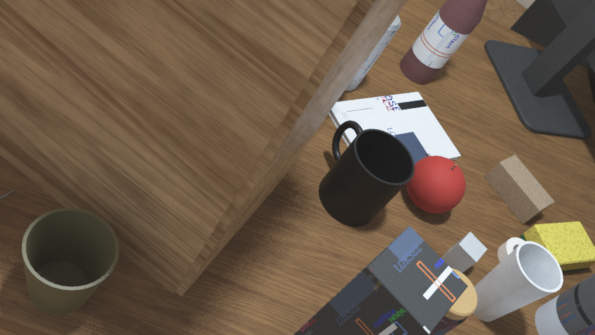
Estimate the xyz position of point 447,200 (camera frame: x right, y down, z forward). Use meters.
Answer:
(0.194, 0.043, 0.821)

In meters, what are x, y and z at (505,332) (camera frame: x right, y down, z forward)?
(0.263, 0.208, 0.802)

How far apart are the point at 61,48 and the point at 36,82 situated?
5.9cm

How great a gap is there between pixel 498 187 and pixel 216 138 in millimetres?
597

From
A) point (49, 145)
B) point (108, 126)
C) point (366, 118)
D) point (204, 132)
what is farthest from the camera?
point (366, 118)

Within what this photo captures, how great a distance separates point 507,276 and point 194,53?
479 mm

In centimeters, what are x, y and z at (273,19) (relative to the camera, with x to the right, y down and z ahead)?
(-1.5, -9.2, 39.5)

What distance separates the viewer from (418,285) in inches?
20.20

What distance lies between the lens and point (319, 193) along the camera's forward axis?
80.5 cm

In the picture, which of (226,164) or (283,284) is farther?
(283,284)

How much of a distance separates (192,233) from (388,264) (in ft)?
0.581

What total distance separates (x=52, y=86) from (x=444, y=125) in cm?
63.6

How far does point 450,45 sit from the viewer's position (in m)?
0.971

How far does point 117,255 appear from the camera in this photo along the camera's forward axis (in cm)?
55.6

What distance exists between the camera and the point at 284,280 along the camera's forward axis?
27.92 inches

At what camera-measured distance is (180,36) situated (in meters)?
0.441

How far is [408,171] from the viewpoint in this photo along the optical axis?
76.8cm

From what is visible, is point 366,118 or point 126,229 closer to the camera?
point 126,229

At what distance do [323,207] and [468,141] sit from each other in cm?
32.9

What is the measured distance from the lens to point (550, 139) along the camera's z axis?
110.5 centimetres

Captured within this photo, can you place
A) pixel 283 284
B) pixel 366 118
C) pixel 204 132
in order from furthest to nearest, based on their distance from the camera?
pixel 366 118
pixel 283 284
pixel 204 132

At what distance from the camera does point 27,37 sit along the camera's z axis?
523 mm
